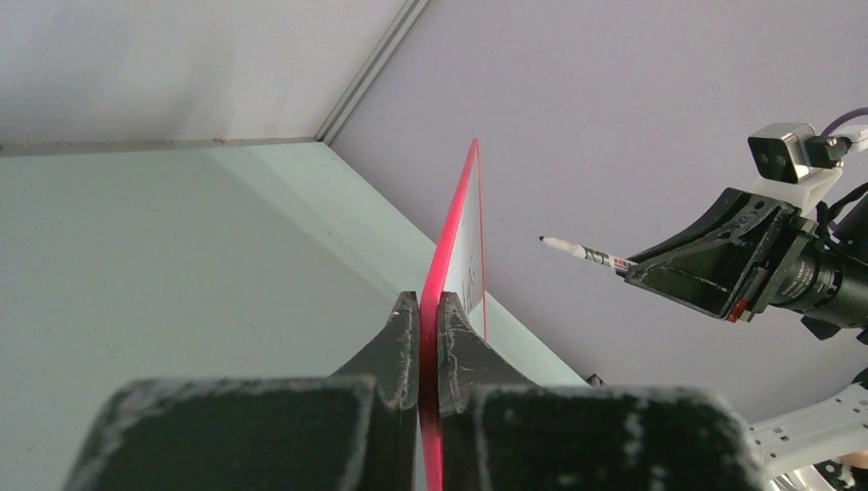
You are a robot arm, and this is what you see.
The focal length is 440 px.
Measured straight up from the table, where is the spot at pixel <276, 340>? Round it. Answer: It's 0 in up.
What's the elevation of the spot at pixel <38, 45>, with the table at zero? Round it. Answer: It's 4 in up.
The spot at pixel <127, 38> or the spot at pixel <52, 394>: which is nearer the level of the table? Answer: It's the spot at pixel <52, 394>.
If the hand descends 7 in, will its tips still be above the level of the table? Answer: yes
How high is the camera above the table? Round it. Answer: The camera is at 12 in.
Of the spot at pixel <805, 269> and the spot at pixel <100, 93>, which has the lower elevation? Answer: The spot at pixel <100, 93> is lower.
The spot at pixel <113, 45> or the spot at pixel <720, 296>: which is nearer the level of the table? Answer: It's the spot at pixel <113, 45>.
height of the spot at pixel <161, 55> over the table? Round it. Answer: Its height is 4 in.
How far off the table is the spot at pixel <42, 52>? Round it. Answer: It's 3 in up.
